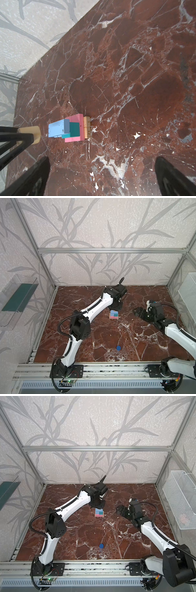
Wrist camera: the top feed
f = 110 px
### The teal cube near (74, 130) sits on which side of the fingers, left or right?
Left.

### What's the remaining forward stroke to the teal cube near (74, 130)? Roughly is fine.
0.13 meters.

